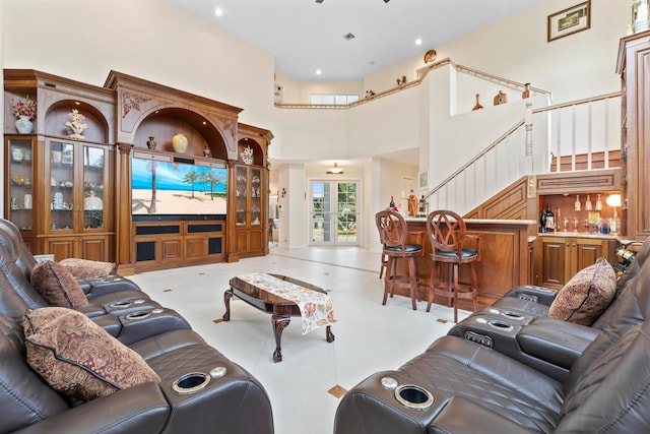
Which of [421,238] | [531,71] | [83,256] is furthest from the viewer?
[531,71]

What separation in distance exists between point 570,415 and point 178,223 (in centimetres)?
590

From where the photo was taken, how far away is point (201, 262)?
19.0ft

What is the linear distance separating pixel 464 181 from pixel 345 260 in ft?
9.77

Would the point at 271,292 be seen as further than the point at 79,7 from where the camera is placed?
No

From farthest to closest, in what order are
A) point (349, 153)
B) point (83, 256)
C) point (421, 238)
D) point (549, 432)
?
point (349, 153), point (83, 256), point (421, 238), point (549, 432)

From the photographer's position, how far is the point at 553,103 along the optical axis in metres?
5.88

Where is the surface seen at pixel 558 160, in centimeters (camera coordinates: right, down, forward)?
(343, -84, 427)

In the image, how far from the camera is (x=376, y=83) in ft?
30.5

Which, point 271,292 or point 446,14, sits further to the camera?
point 446,14

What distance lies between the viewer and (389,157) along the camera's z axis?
26.7 ft

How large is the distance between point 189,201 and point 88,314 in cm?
423

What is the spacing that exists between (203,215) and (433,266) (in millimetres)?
4553

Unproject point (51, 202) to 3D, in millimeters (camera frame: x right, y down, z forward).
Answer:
(-4065, -211, 4309)

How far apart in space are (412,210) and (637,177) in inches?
95.6

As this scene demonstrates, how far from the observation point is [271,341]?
2.49m

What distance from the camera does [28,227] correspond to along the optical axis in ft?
13.9

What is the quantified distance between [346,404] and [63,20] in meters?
7.08

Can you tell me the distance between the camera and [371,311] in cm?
322

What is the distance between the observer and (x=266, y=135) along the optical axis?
713 centimetres

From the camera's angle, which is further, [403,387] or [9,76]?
[9,76]

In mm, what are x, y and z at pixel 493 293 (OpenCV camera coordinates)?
(1855, 841, 3201)

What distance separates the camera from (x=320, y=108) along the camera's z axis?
8.55 m
